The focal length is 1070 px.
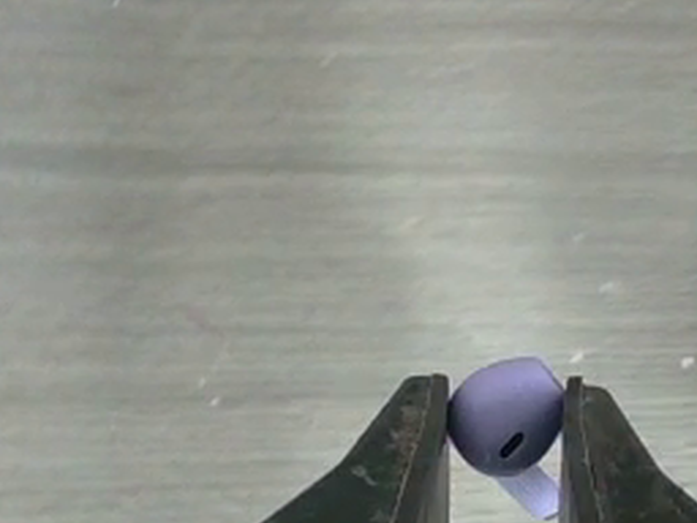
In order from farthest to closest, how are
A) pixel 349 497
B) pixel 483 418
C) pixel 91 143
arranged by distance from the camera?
pixel 91 143, pixel 483 418, pixel 349 497

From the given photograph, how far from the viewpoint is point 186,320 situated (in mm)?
306

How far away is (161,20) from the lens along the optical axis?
0.301 meters

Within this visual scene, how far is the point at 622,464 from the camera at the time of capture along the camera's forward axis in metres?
0.108

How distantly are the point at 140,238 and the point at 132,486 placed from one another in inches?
2.72

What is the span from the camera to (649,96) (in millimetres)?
307

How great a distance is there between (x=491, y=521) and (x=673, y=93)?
5.42 inches

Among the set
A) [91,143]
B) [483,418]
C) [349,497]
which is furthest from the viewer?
[91,143]

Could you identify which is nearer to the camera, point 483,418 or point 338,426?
point 483,418

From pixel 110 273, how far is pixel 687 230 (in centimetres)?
16.6

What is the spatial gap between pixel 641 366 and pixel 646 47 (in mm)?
94

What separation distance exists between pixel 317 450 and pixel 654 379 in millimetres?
102

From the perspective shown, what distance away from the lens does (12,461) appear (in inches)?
12.05

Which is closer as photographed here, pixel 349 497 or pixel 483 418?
pixel 349 497

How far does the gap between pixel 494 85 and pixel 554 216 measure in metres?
0.041

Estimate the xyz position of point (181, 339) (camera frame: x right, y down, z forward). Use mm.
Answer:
(-45, 22, 306)

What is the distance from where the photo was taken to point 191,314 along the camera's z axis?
30.6 cm

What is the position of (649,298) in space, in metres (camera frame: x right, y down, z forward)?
(0.090, 0.011, 0.310)

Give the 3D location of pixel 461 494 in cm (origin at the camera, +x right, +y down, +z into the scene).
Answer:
(3.3, 6.8, 31.1)

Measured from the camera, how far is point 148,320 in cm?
30.5

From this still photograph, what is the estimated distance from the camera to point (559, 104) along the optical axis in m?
0.306

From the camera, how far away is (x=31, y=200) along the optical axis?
11.90 inches

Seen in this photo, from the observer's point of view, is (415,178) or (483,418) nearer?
(483,418)
